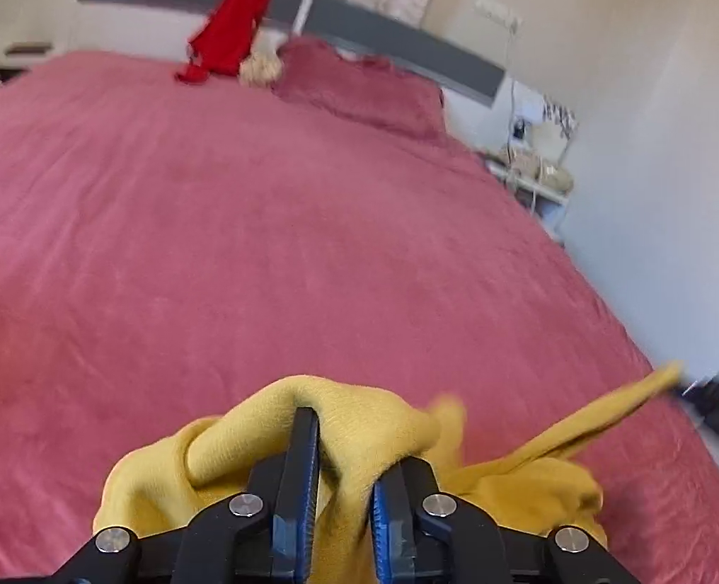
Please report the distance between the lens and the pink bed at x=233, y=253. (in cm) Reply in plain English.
The depth is 55.5cm.

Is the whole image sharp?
No, the image is somewhat soft, with blur around the raised end of the fabric on the right.

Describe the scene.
A black gripper holds a piece of yellow fabric over a bed with a pink cover. Another dark gripper-like object at the right edge is at the end of a raised strip of the fabric. A pink pillow, a bright red item and a cluttered bedside shelf are in the background.

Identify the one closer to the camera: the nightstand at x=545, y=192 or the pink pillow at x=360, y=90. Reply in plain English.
Going with the pink pillow.

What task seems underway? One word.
Folding

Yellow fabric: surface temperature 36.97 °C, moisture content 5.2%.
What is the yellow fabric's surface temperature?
The yellow fabric's surface temperature is 36.97 °C.

